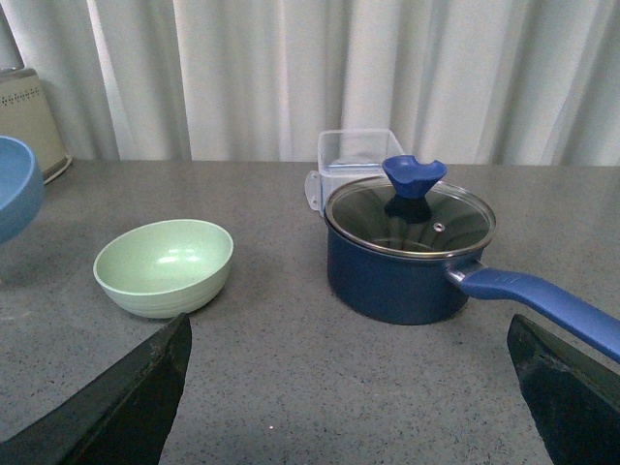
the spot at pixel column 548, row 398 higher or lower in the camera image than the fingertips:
Lower
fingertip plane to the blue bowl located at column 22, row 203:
23.4 cm
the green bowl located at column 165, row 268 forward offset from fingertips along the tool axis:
28.1 cm
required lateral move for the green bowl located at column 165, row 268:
Left
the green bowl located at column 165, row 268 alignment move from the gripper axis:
Left: 17.3 cm / down: 17.9 cm
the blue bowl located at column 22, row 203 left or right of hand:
Left
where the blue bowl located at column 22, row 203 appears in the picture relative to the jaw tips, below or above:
Above
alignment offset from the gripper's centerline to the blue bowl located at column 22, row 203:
Left: 26.7 cm / down: 7.6 cm
